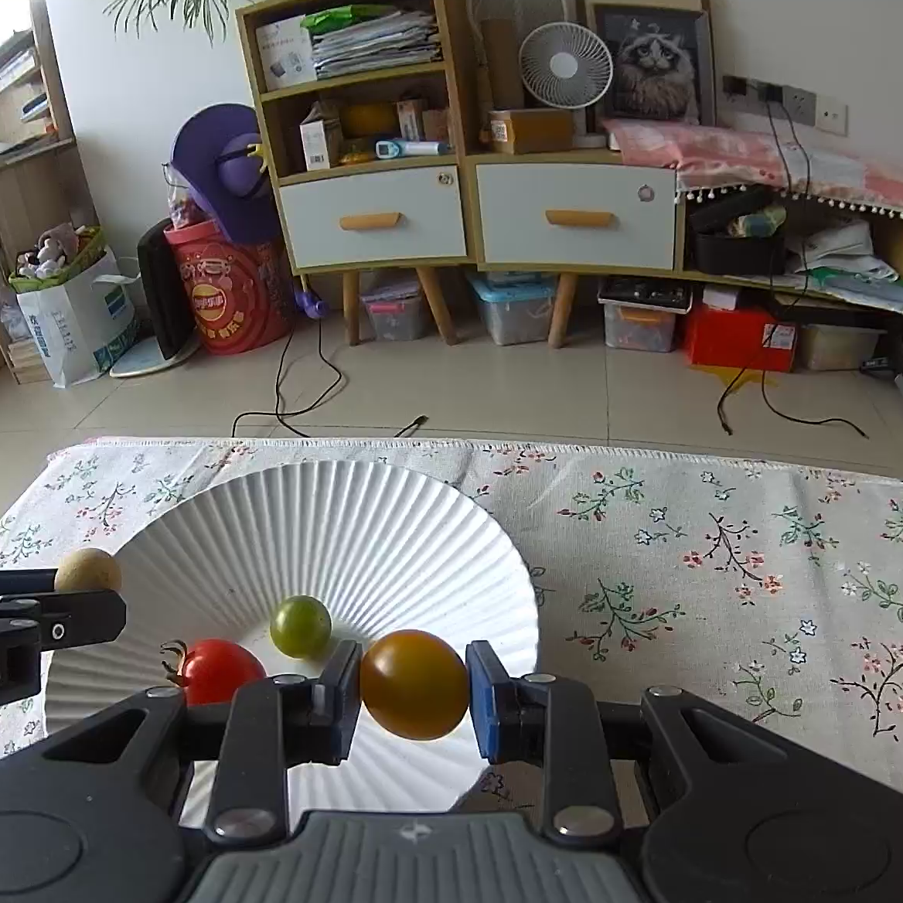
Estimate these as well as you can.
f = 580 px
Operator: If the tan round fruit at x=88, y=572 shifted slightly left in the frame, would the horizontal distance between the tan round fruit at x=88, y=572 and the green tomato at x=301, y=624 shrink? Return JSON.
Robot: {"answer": "no"}
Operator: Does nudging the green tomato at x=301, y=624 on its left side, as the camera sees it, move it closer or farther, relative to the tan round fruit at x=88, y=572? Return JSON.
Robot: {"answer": "farther"}
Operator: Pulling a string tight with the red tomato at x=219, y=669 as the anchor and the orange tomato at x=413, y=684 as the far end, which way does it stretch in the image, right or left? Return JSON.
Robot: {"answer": "right"}
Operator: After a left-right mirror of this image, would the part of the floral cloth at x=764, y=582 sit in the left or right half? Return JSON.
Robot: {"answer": "left"}
